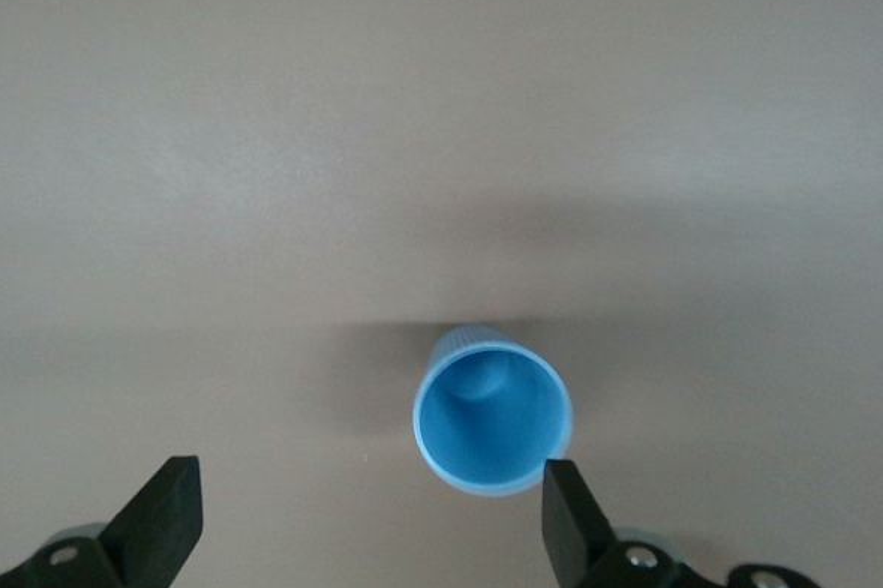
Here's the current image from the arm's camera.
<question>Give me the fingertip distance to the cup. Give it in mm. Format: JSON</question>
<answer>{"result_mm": 225}</answer>
